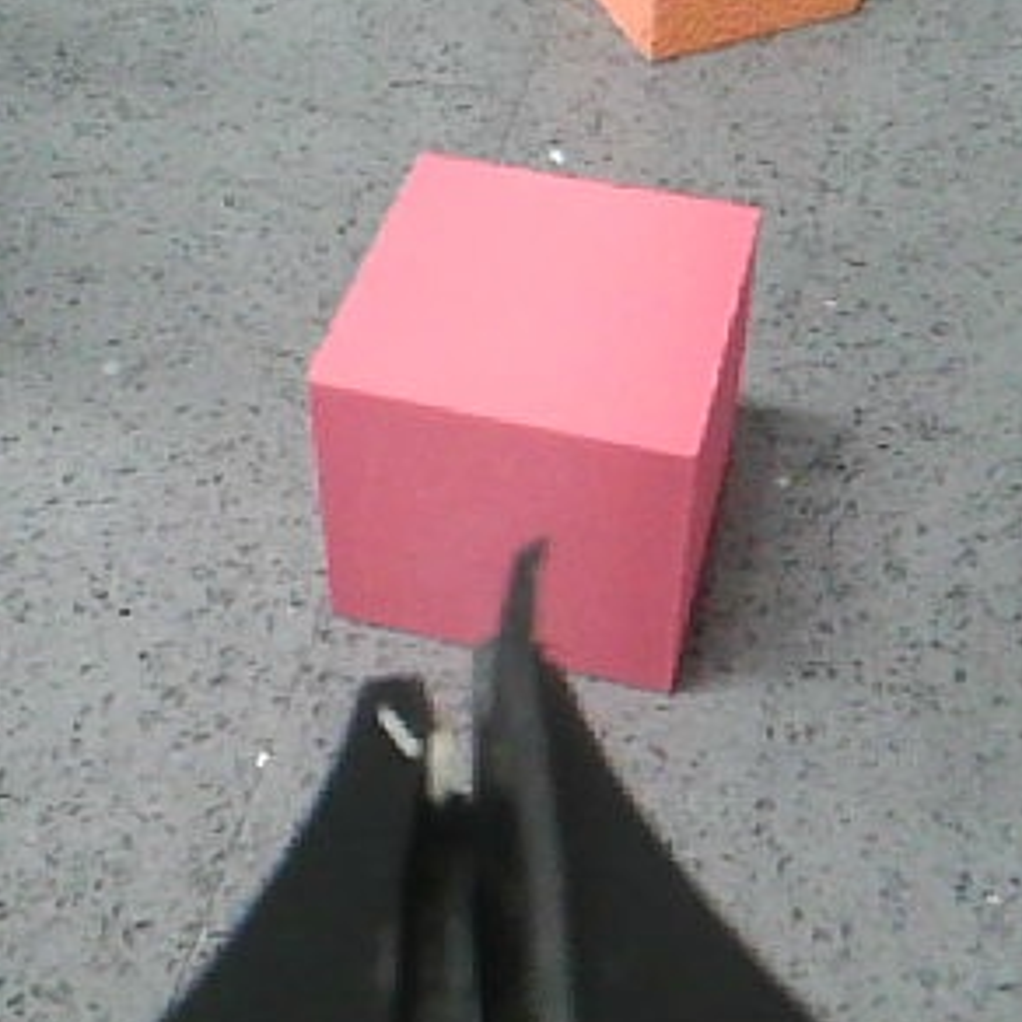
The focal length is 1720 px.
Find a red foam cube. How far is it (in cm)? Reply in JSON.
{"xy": [526, 365], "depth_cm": 26.7}
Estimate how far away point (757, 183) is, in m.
0.394
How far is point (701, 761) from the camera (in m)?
0.283
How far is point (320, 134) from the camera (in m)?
0.412
